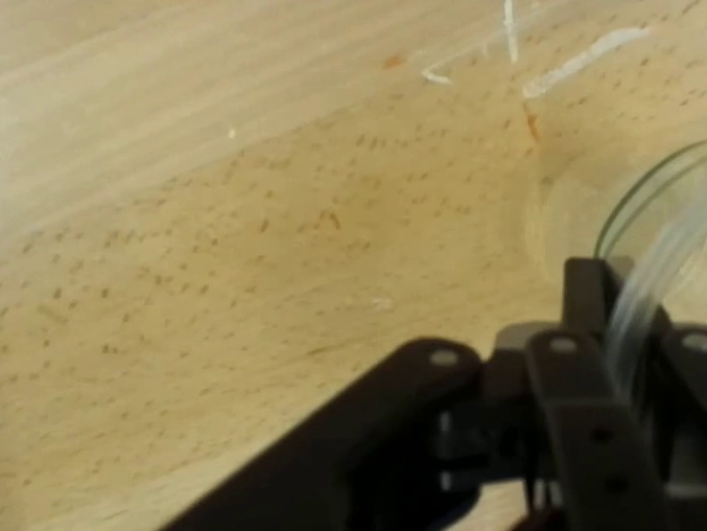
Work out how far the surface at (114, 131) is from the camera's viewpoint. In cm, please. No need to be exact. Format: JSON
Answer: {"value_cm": 24}
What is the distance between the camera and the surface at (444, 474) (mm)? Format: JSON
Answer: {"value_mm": 122}
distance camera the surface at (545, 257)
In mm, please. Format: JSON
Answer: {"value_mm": 238}
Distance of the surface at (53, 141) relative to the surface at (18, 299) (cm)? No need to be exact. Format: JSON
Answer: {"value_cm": 5}
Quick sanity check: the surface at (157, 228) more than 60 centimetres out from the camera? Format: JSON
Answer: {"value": false}
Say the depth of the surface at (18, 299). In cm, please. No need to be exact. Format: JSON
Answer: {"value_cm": 25}
